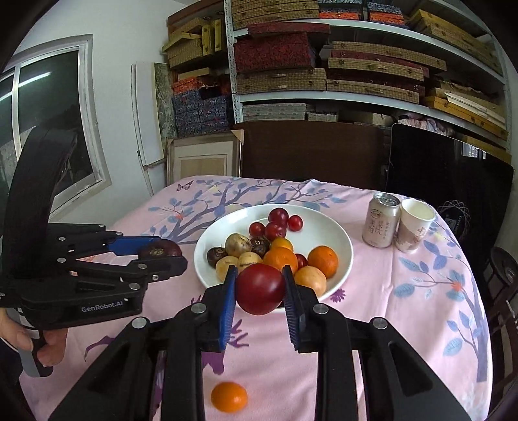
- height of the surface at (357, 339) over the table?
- 162mm
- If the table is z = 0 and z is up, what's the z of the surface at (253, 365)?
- 0mm
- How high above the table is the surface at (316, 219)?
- 19mm
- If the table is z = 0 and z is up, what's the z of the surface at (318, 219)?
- 21mm
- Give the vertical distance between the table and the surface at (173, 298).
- 0mm
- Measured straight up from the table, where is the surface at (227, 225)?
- 19mm
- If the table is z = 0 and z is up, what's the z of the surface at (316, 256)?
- 42mm
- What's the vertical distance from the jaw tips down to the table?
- 136mm
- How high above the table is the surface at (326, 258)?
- 42mm
